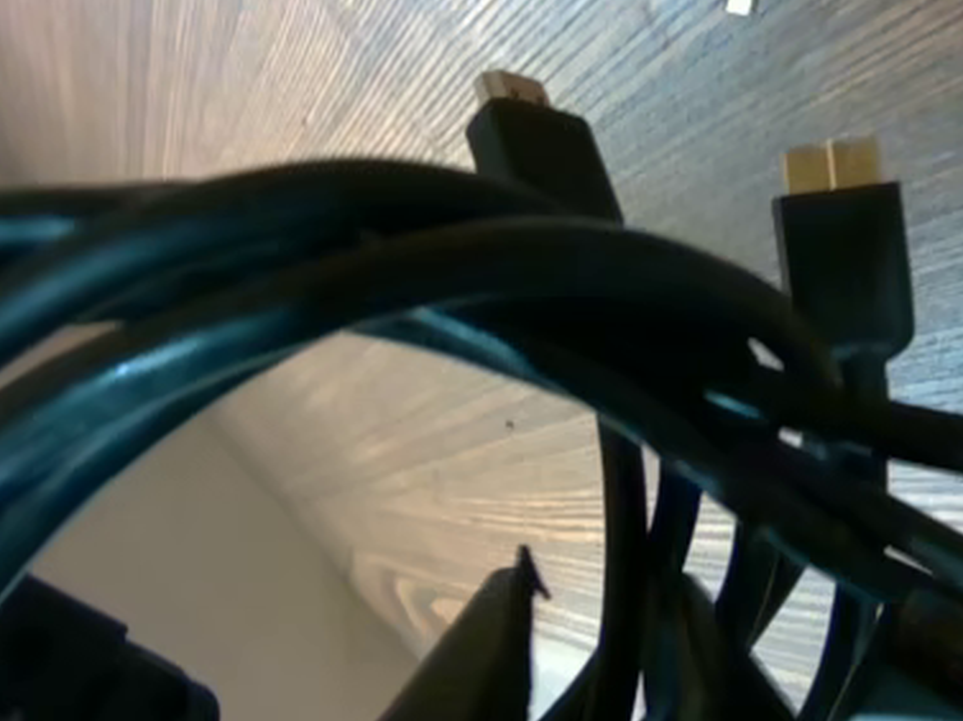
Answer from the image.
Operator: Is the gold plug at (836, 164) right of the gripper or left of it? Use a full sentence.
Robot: Aligning the TCP with the gold plug at (836, 164) requires a shift to the right.
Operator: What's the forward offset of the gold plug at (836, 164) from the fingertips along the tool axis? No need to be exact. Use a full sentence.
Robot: Projected onto the approach axis, the distance from the fingertips to the gold plug at (836, 164) comes to 0.03 m.
